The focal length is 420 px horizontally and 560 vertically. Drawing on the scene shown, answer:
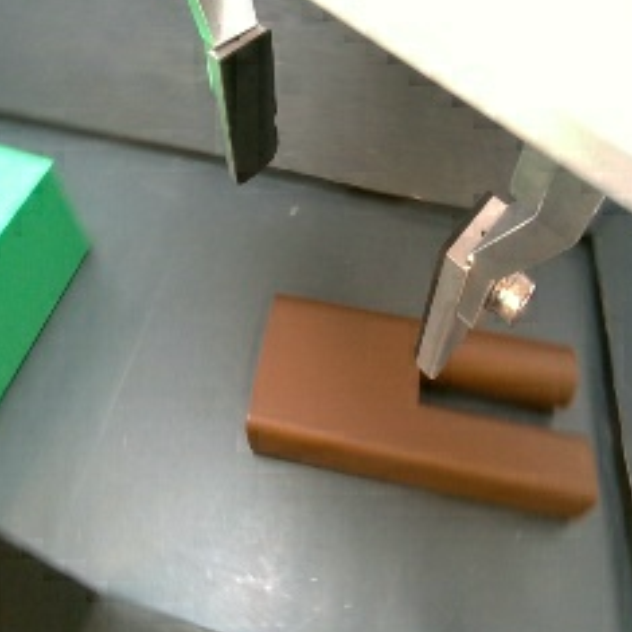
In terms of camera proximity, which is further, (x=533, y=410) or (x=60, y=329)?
(x=60, y=329)

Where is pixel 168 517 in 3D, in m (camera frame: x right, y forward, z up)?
(-0.068, 0.190, -0.069)

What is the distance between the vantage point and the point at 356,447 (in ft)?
0.593

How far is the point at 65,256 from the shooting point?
0.800 ft

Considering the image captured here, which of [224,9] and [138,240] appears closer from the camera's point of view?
[224,9]

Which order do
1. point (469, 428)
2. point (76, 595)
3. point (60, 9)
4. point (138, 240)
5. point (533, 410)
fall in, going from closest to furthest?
point (76, 595), point (469, 428), point (533, 410), point (138, 240), point (60, 9)

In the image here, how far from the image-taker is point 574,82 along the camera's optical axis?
2.39 inches

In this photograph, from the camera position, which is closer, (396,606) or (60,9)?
(396,606)

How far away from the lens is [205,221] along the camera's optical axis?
0.273 m

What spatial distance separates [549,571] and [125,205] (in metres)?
0.286

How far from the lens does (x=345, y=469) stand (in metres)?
0.191

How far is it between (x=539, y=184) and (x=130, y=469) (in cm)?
19.2

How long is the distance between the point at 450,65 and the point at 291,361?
14.0 centimetres

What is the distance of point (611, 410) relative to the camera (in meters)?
0.213

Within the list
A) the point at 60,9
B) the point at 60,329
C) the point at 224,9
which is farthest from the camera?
the point at 60,9

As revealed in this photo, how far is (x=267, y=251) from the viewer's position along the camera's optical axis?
0.262 m

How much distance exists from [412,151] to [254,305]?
12.4cm

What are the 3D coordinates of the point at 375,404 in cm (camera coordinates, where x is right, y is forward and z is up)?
(2.7, 18.9, -3.0)

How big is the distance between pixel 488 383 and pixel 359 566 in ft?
0.293

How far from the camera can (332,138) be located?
274 millimetres

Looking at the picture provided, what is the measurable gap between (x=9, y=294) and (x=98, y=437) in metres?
0.072

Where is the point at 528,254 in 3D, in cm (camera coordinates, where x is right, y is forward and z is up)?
(5.0, 9.9, 1.1)

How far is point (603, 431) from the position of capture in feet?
0.682
